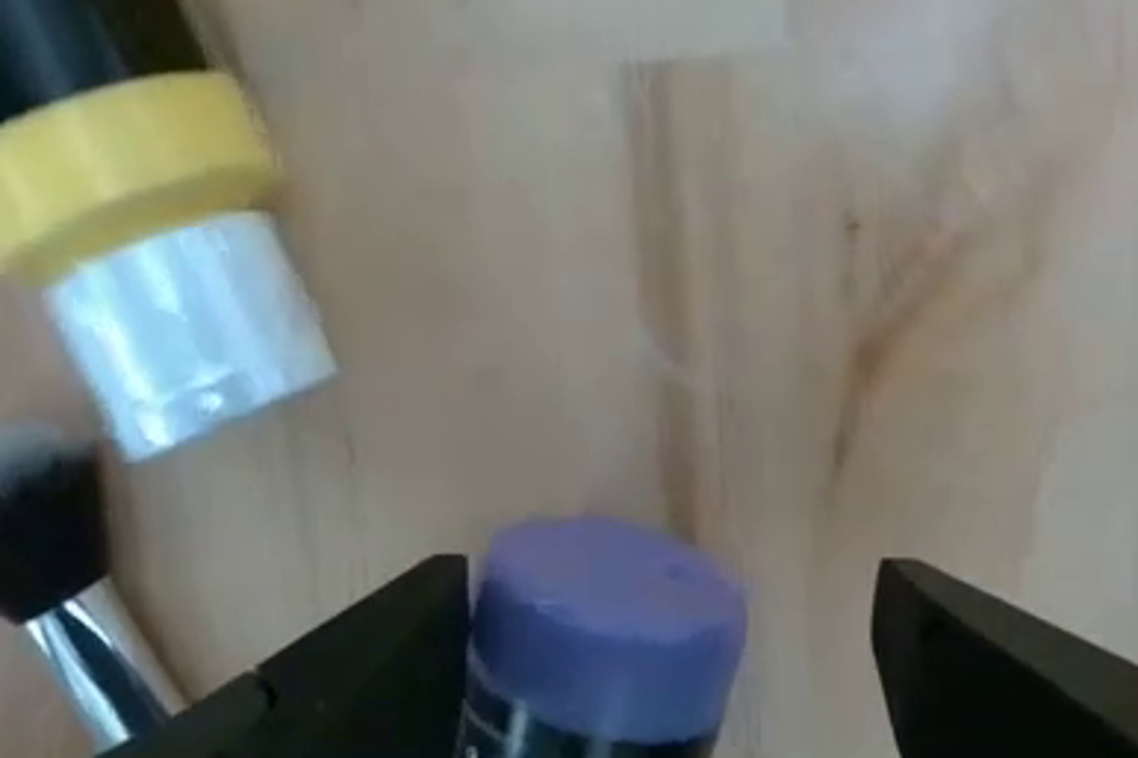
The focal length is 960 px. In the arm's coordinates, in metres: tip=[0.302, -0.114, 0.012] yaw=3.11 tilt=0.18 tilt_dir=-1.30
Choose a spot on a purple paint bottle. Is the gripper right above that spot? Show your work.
Purple paint bottle: pixel (605, 609)
Where the gripper would land: (676, 593)
Offset right in the image ~ -0.008 m
Offset up in the image ~ 0.002 m
Image right, in the arm's axes = (cos(yaw), sin(yaw)) = (cos(3.11), sin(3.11)) = (-1.000, 0.032)
Image up, in the arm's axes = (-sin(yaw), cos(yaw)) = (-0.032, -1.000)
Move = offset right * image right + offset up * image up = -0.008 * (-1.000, 0.032) + 0.002 * (-0.032, -1.000) = (0.008, -0.002) m
New position = tip + move = (0.302, -0.114) + (0.008, -0.002) = (0.310, -0.116) m
Length of the move = sqrt(0.008**2 + (-0.002)**2) = 0.008 m
Lined up (within 0.02 m)? 0.008 < 0.02, so yes
